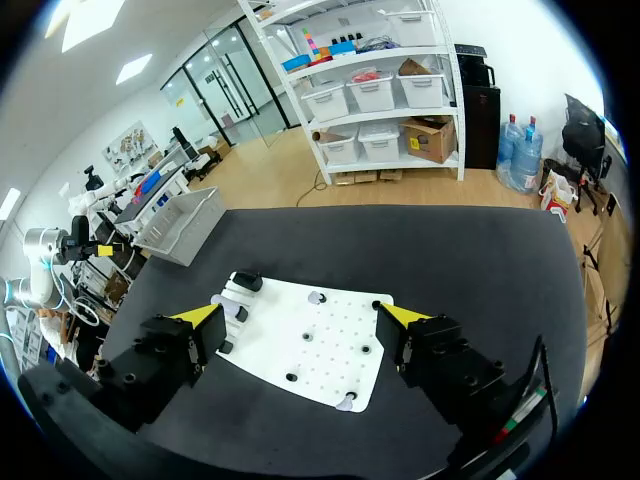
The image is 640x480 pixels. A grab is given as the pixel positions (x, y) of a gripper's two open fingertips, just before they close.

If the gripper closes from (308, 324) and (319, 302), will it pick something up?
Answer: No

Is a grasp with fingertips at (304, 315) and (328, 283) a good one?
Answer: Yes

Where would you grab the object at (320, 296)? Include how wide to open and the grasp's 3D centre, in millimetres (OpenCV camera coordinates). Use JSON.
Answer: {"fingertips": [[312, 311], [323, 290]], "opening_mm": 36, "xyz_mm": [15, 95, 288]}

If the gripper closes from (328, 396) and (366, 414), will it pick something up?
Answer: Yes

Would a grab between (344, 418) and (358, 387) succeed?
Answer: Yes

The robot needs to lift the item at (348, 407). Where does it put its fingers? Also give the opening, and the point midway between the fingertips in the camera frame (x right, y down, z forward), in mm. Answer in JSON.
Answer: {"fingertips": [[335, 395], [363, 408]], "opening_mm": 37, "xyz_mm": [47, 190, 178]}

